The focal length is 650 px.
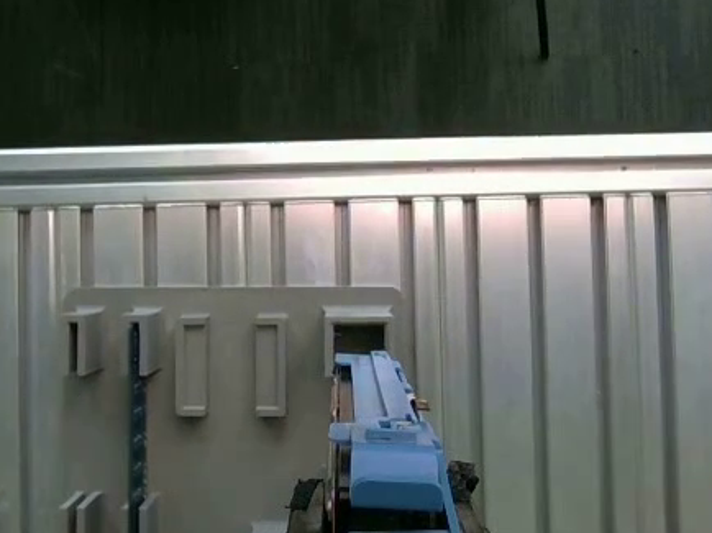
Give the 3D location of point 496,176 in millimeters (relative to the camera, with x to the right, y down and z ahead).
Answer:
(87, -56, 404)

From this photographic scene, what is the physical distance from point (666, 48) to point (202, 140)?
91.2 centimetres

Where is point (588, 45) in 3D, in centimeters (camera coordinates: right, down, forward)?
(44.7, -42.7, 124.0)

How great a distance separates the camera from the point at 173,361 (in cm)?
39.0

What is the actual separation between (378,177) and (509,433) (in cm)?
17.6

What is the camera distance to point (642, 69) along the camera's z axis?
4.081 ft

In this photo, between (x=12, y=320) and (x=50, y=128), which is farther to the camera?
(x=50, y=128)

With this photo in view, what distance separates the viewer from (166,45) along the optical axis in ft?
3.973

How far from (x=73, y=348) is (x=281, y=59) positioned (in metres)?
0.955

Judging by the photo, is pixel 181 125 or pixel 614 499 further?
pixel 181 125

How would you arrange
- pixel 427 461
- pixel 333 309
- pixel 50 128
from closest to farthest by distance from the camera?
pixel 427 461
pixel 333 309
pixel 50 128

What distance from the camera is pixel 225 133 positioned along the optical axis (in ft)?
3.989

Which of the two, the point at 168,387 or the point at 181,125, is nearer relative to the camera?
the point at 168,387

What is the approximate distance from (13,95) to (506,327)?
1154 millimetres

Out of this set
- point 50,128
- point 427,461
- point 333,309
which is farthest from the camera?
point 50,128

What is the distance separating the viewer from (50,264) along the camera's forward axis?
39.6 cm

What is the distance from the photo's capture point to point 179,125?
3.979ft

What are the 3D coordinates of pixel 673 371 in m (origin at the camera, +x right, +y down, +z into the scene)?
(0.195, 0.064, 0.406)

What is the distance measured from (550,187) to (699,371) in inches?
5.73

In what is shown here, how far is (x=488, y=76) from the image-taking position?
1.231 meters

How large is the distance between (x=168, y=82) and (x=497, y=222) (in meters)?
0.977

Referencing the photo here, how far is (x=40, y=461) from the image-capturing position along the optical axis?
0.397m

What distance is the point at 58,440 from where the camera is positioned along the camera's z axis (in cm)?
39.6
